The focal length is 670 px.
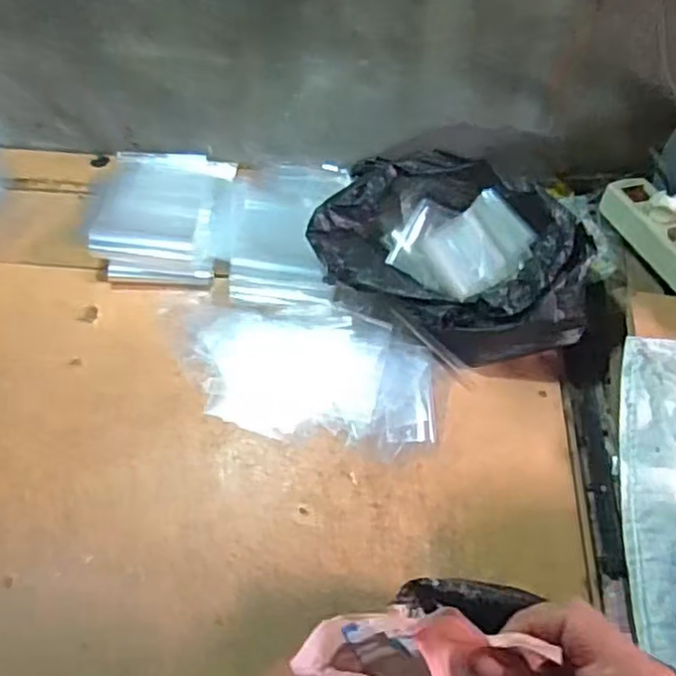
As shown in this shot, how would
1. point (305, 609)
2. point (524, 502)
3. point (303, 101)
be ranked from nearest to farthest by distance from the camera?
point (305, 609) < point (524, 502) < point (303, 101)

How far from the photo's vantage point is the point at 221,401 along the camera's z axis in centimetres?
69.3

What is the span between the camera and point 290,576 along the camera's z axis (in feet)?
1.958

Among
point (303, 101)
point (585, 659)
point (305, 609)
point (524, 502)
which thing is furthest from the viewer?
point (303, 101)

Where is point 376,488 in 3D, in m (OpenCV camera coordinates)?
(0.037, 0.145, 0.644)

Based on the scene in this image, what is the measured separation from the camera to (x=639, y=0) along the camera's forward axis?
62.6 centimetres

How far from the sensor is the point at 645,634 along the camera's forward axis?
554 millimetres

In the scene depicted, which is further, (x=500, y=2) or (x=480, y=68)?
(x=480, y=68)

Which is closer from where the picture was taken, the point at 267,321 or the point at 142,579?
the point at 142,579

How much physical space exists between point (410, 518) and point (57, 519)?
32.5 cm

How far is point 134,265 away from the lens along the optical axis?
76.0 cm

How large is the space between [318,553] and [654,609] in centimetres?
28.9

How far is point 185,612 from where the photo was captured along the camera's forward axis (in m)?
0.572

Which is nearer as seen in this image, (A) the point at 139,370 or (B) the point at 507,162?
(A) the point at 139,370

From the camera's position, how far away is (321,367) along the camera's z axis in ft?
2.351

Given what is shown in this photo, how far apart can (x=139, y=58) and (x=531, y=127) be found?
0.452 meters

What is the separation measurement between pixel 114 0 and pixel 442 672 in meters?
0.683

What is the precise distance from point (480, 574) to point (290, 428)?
230mm

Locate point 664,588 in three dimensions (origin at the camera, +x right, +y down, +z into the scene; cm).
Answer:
(27.7, 21.2, 56.7)

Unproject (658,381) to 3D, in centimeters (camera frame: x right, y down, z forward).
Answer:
(31.5, 4.3, 65.8)

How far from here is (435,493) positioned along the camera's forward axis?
0.644 metres

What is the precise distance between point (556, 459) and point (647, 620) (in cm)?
16.2

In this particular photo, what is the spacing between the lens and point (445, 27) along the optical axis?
68.0 cm
